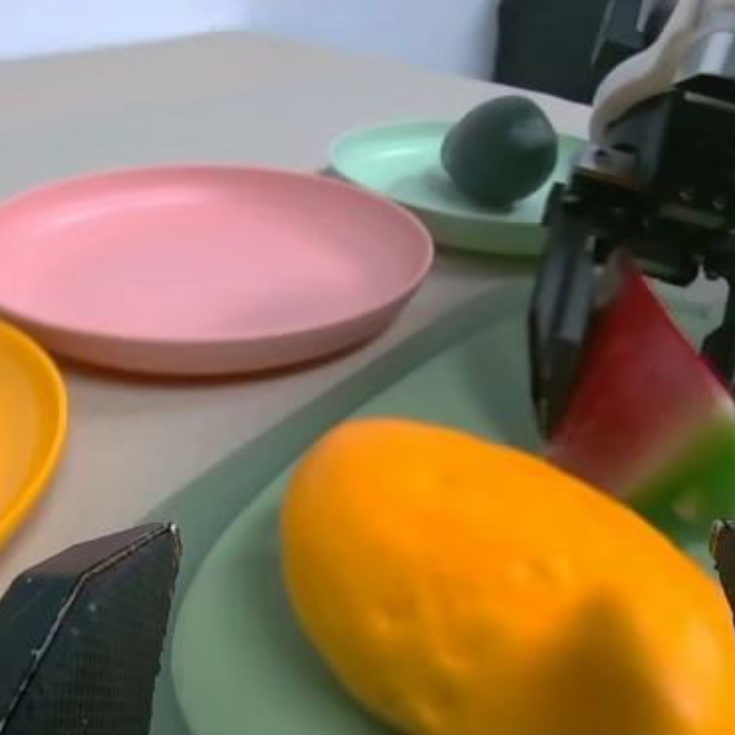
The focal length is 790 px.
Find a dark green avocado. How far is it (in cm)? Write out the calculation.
Pixel: (501, 151)
Endpoints: (451, 181), (548, 123)
Size in the image = √((548 - 451)² + (181 - 123)²) = 113 px
Actual size ≈ 5.6 cm
Distance = focal length · actual size / size in the image = 790 · 5.6 / 113 = 39.2 cm
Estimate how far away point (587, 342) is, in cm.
23.1
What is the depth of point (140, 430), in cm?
25.3
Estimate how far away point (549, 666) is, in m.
0.121
